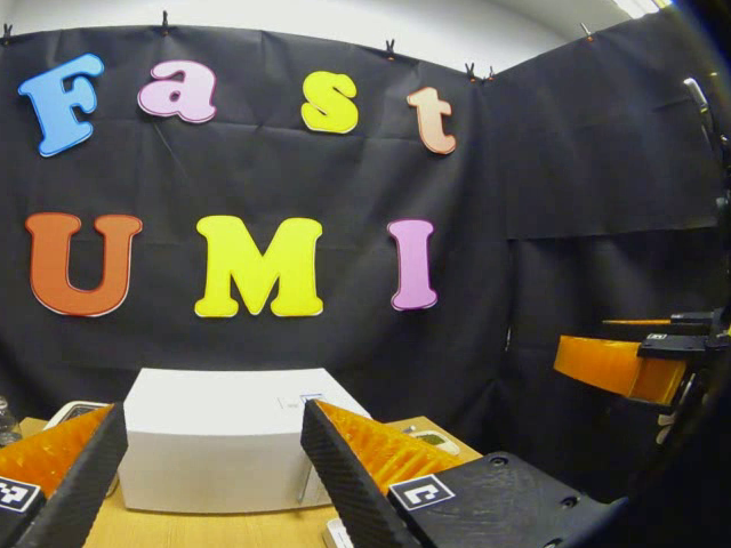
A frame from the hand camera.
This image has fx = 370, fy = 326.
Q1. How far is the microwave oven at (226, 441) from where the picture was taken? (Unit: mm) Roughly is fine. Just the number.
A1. 439

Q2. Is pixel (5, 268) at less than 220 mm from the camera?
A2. No

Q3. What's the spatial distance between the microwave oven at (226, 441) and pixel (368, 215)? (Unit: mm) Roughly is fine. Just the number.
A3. 787

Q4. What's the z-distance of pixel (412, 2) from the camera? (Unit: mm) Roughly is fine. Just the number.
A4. 1194

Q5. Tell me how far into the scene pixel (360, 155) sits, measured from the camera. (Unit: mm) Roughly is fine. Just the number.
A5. 1044

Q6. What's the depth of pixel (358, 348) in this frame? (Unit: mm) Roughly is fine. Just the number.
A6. 1030

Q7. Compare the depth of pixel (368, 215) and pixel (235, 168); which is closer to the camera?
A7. pixel (235, 168)

